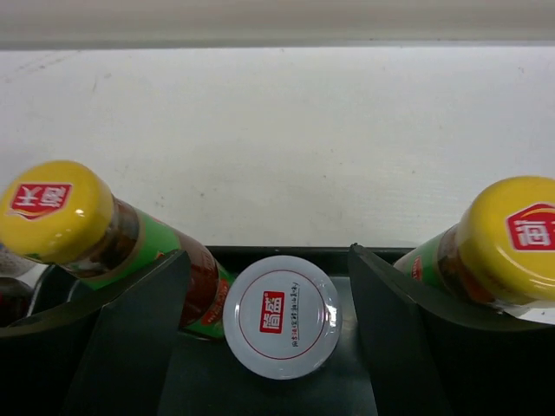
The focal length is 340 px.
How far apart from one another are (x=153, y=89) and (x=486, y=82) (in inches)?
14.03

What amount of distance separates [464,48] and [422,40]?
0.154ft

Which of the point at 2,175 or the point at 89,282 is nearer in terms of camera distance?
the point at 89,282

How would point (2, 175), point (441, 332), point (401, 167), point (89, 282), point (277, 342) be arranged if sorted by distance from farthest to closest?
point (2, 175)
point (401, 167)
point (277, 342)
point (89, 282)
point (441, 332)

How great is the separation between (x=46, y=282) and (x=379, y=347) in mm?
282

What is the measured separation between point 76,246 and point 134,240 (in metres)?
0.024

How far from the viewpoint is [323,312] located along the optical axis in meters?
0.168

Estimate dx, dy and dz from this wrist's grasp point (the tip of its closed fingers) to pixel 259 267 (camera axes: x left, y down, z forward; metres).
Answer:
(0.005, 0.011, 0.033)

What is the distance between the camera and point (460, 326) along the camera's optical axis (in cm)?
6.1

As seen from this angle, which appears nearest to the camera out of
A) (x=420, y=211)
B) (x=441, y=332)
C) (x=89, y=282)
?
(x=441, y=332)

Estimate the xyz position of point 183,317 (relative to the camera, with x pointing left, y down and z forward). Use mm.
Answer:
(49, 55, 176)

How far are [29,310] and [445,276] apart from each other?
0.986 feet

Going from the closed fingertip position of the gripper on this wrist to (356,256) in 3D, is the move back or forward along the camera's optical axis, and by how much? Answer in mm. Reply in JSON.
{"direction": "back", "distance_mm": 19}

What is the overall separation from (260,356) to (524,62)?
38.5 cm

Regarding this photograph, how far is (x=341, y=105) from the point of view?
0.347 metres

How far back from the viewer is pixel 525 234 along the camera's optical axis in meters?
0.081

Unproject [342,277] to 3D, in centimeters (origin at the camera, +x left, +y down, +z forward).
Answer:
(-5.0, 5.3, 27.0)

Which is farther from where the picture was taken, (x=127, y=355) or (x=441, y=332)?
(x=127, y=355)

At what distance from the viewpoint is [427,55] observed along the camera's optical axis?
0.362 metres

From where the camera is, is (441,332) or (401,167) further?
(401,167)

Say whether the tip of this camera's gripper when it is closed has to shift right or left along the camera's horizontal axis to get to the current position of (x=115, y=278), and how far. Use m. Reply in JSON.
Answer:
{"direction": "left", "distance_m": 0.056}

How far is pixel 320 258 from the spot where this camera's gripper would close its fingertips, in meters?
0.118

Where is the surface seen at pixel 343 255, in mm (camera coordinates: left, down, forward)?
(-48, 33, 254)

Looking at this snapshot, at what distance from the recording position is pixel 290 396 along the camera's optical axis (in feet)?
0.782

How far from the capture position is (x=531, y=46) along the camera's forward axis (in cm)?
35.2

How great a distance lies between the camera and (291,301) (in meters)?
0.173

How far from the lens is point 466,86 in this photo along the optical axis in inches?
13.34
